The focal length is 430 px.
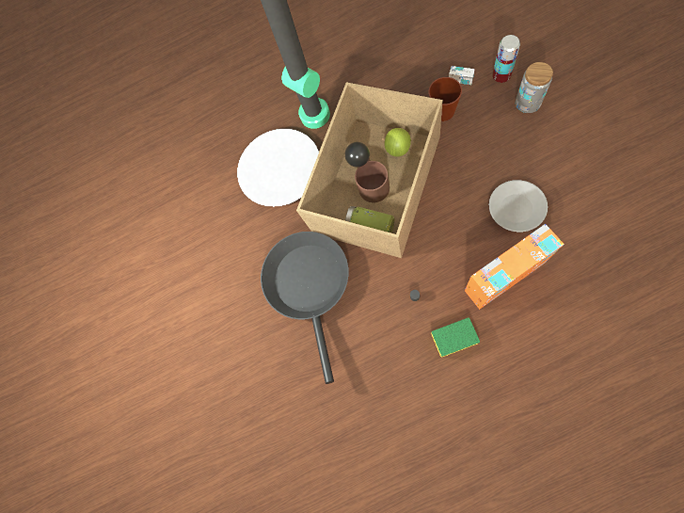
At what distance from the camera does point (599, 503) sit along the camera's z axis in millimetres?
912

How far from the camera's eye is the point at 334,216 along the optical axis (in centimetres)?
121.0

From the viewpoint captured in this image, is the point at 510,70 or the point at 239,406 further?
the point at 510,70

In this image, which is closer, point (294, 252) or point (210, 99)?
point (294, 252)

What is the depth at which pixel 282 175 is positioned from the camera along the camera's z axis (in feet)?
4.185

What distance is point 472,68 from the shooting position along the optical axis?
4.162 ft

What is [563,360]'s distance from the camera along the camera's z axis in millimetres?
1003

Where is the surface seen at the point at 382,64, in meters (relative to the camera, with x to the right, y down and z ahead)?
(0.127, -0.602, 1.330)

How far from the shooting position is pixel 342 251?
1130 mm

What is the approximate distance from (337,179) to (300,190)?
0.366 ft

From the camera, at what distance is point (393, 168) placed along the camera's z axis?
121.9 centimetres

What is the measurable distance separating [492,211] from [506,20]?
644mm

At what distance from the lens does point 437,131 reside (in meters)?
1.146

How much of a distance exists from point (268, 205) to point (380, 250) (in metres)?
0.353

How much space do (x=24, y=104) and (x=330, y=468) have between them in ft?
5.307

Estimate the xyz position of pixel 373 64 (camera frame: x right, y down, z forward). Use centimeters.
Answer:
(9.7, -60.5, 133.6)

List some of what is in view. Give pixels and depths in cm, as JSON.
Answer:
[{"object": "jar", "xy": [370, 218], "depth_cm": 112.0}, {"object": "plate", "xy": [277, 167], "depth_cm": 128.7}, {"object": "can", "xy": [505, 58], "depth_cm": 114.2}, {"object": "cup", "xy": [448, 95], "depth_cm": 121.9}]

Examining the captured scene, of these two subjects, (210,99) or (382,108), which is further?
(210,99)
